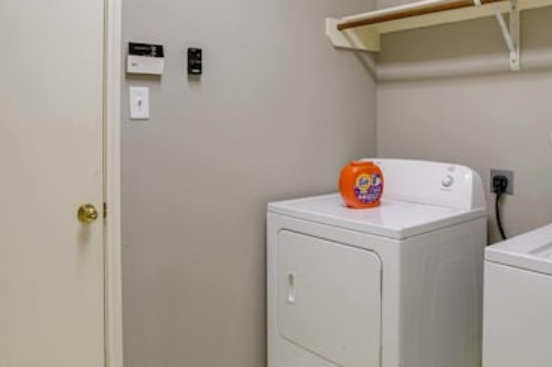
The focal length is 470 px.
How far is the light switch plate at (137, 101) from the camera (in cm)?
184.1
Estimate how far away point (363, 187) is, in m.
2.06
